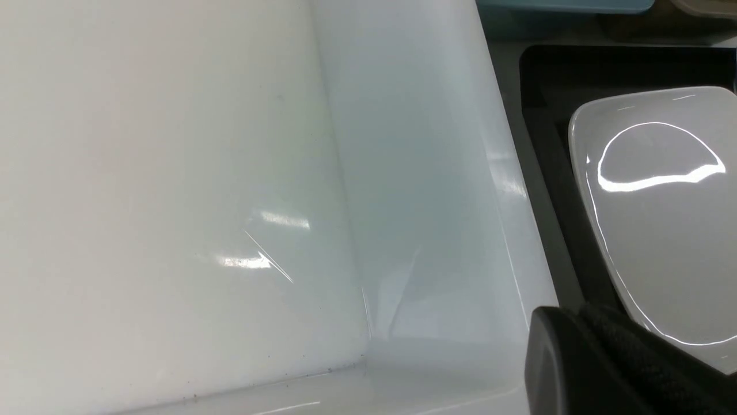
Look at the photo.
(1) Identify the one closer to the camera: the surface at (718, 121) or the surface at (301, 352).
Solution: surface at (301, 352)
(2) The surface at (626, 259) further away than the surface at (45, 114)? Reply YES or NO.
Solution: YES
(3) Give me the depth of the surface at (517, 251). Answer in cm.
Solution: 22.2
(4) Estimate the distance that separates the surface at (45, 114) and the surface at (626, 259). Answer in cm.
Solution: 41.4
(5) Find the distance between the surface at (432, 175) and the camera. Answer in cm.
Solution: 26.1
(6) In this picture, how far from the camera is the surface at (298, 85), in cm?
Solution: 36.8
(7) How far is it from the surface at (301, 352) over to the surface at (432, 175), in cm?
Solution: 13.6
